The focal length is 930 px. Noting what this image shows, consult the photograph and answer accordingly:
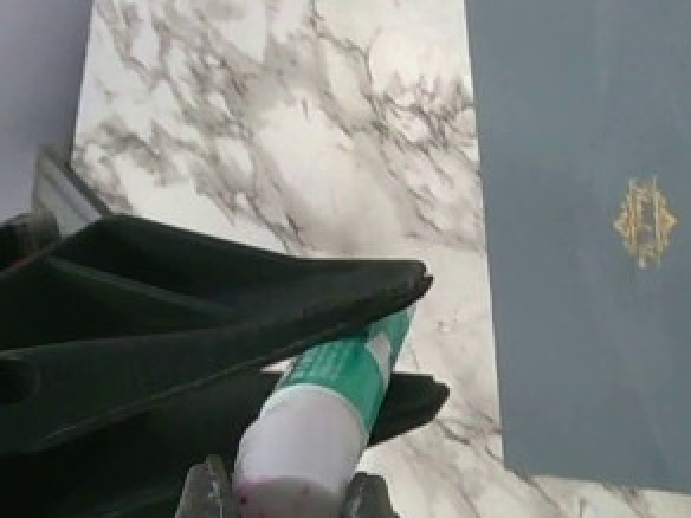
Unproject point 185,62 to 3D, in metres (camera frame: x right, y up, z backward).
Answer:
(-0.104, 0.127, -0.624)

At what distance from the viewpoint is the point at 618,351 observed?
388mm

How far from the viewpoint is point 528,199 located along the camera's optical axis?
41.8 cm

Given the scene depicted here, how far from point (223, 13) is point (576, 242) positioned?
0.29 metres

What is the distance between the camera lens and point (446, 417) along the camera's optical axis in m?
0.47

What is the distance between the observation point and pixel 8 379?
0.16 m

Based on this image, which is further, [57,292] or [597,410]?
[597,410]

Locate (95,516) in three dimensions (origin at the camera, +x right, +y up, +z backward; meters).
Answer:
(-0.047, -0.048, -0.170)

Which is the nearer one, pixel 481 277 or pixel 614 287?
pixel 614 287

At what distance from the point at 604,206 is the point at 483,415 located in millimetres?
122

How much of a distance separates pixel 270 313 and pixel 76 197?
0.63 metres

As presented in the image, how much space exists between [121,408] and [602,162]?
274 millimetres

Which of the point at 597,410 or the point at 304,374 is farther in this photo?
the point at 597,410

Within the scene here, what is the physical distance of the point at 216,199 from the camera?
0.61 metres

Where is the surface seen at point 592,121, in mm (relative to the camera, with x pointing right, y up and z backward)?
(102, 56, -391)

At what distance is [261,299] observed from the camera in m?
0.19

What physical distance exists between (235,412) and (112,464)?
2.6cm

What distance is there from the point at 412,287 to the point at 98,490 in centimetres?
7.2

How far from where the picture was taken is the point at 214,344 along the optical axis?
171mm

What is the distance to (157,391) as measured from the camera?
0.551ft

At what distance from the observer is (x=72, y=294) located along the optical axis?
0.20 m

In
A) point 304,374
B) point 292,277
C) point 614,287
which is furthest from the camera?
point 614,287

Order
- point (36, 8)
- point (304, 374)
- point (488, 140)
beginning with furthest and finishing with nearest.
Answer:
point (36, 8), point (488, 140), point (304, 374)
